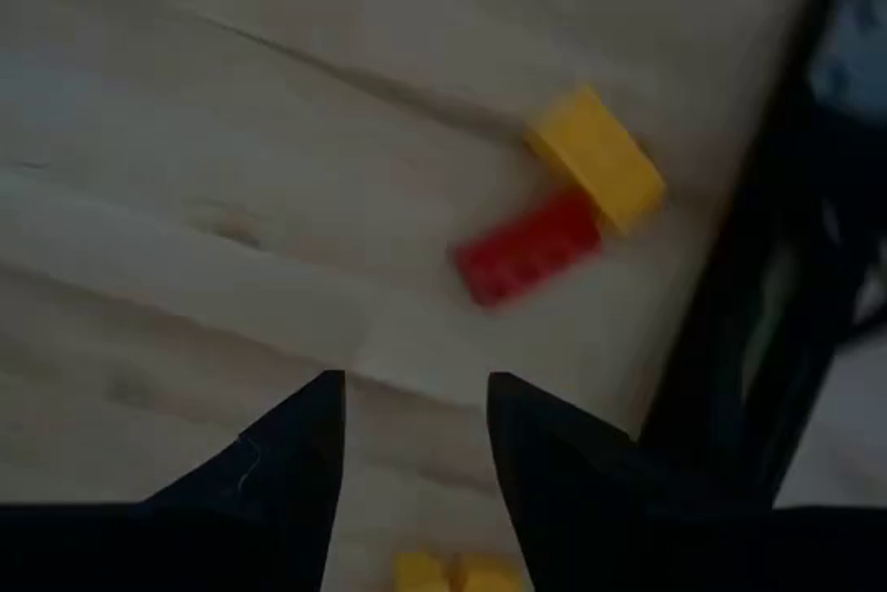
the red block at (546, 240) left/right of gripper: Right.
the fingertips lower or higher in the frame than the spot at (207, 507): Higher.
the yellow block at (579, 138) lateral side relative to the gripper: Right.
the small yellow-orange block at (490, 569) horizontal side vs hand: Right.
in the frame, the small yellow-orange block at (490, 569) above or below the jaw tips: Below.
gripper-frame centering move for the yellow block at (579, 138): 0.085 m right, 0.039 m up.
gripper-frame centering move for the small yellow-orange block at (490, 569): 0.053 m right, 0.181 m down.
